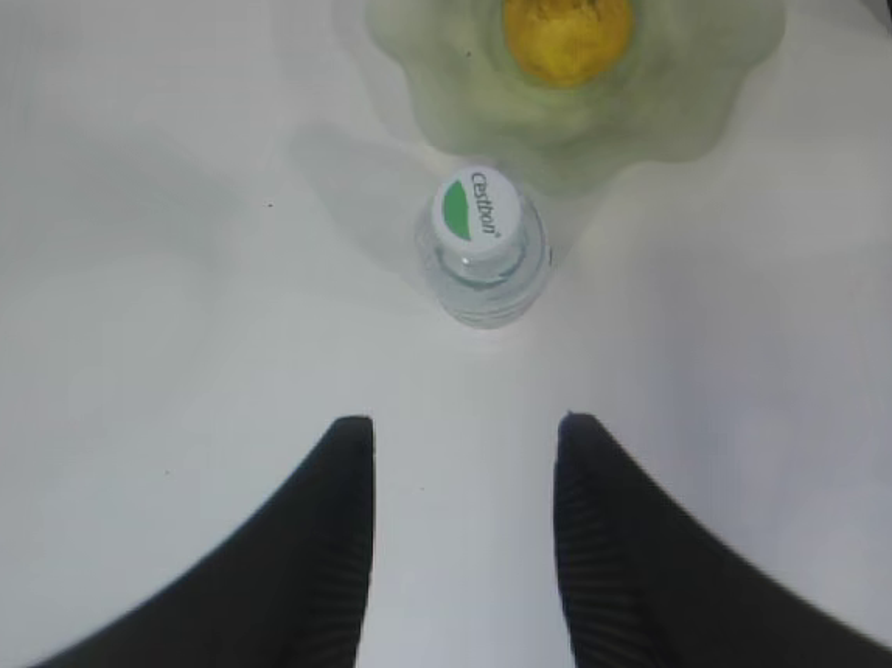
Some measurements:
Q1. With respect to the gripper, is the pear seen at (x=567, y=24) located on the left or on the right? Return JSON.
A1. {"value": "right"}

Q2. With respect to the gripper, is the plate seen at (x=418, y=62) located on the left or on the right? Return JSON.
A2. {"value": "left"}

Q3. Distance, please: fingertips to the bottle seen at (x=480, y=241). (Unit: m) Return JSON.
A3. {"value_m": 0.147}

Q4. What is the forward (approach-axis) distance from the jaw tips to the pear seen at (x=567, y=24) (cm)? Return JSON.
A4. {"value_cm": 31.4}

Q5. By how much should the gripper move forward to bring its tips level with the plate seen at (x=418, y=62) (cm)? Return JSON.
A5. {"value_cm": 34.0}

